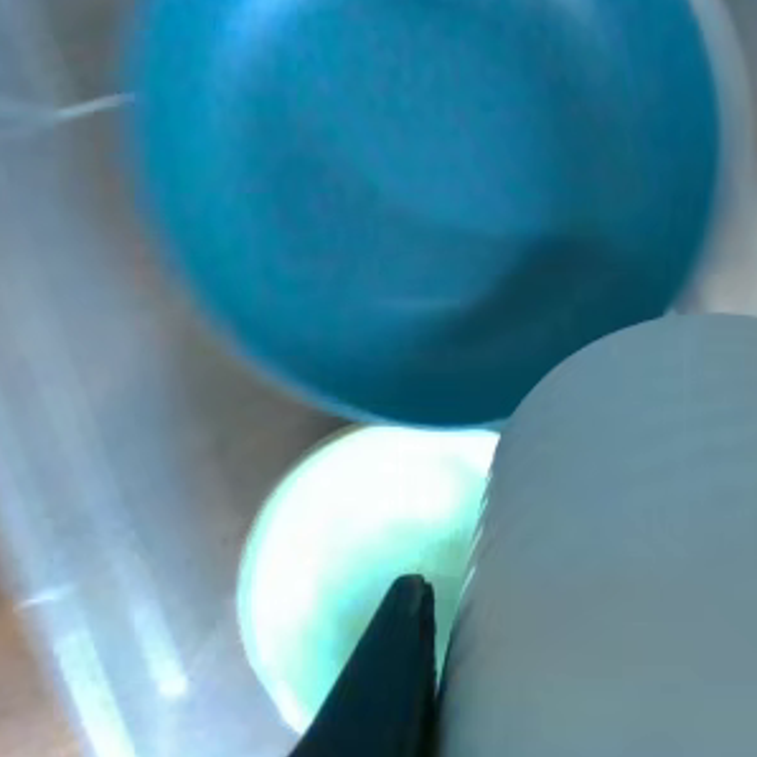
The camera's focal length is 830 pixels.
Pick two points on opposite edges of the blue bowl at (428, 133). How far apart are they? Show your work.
Real size ≈ 20.3 cm
Opposite edges: (140, 147), (730, 147)
Apparent size = 730 − 140 = 590 px
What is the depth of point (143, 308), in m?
0.336
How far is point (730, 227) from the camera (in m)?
0.366
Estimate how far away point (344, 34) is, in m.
0.309
